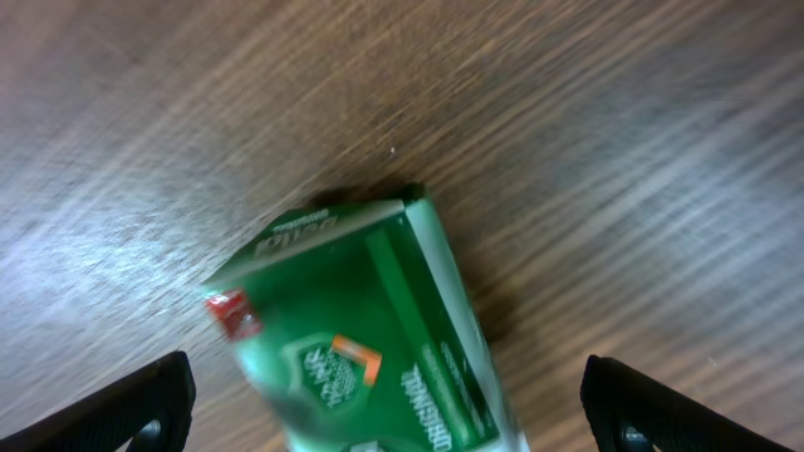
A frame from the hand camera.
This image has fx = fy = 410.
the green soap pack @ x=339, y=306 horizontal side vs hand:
left
